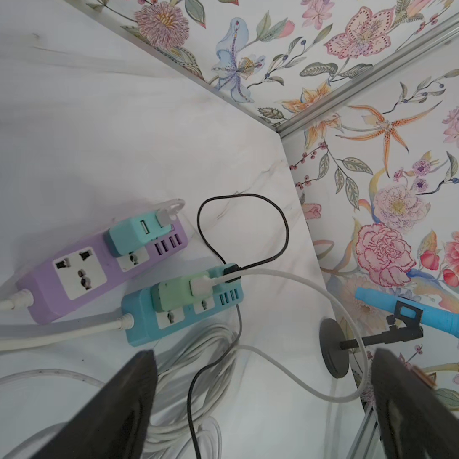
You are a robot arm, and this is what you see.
**When the purple power strip at pixel (82, 272) is spotted after the teal power strip at pixel (155, 325) during a straight side-to-side glance across the photo, toward which side, left or right, is the glance moving?**
left

**If the purple power strip at pixel (82, 272) were pushed sideways until it fit snugly against the teal power strip at pixel (155, 325), which way would it travel in the photo, left or right?**
right

